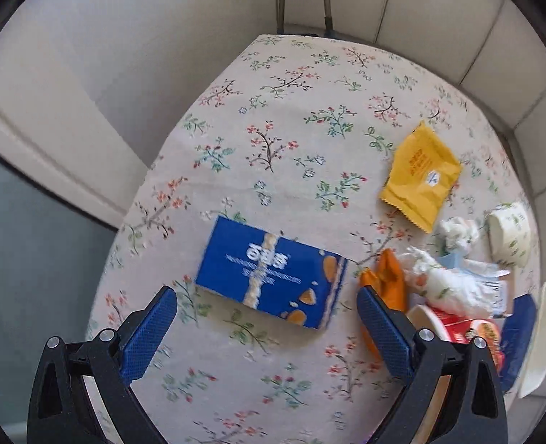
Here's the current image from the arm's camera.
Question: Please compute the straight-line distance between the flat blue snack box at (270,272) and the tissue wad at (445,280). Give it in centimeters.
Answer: 12.1 cm.

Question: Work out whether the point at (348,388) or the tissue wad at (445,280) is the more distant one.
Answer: The point at (348,388).

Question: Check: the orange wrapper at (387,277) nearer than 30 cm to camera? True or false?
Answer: True.

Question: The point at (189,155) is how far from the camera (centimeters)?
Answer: 20.0 cm.

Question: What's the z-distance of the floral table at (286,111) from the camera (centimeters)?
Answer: 21.6 cm.

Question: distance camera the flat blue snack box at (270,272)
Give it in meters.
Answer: 0.149 m.

